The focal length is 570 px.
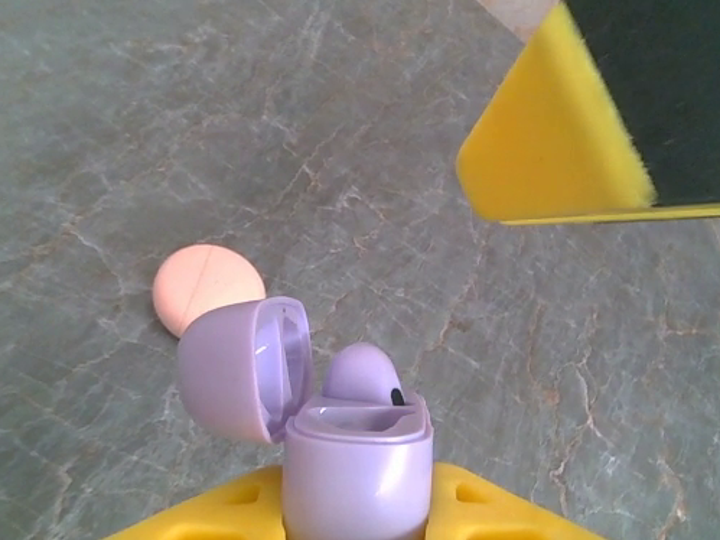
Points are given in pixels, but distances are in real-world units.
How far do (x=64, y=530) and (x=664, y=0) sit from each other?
0.221 meters

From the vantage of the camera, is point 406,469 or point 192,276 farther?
point 192,276

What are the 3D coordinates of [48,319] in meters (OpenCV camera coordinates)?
(-0.128, 0.020, 0.229)

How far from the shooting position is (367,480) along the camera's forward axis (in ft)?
0.218

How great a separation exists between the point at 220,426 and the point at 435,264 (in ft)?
0.904

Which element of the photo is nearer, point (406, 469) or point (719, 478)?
point (406, 469)

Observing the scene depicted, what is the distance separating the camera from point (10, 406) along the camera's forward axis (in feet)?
0.669

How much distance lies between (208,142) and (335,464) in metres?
0.288

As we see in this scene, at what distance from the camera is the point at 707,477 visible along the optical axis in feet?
1.091

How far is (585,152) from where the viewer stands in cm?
9.4

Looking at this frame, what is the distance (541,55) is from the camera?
9.5cm

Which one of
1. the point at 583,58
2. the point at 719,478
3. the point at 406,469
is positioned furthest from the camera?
the point at 719,478

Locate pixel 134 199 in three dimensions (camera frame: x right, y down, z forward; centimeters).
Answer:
(-11.2, -3.5, 28.1)

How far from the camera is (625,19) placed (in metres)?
0.088

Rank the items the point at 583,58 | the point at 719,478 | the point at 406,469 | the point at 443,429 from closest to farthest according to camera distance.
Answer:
the point at 406,469, the point at 583,58, the point at 443,429, the point at 719,478

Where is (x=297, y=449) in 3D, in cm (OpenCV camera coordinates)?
(-0.8, 2.2, 7.0)

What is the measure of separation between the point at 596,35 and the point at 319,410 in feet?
0.234

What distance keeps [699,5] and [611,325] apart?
12.83 inches

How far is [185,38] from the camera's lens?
0.372m

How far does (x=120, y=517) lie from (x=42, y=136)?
19.0cm

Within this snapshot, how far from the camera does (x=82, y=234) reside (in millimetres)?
258

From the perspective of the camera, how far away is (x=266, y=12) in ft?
1.412

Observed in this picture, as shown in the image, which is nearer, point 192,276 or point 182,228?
point 192,276
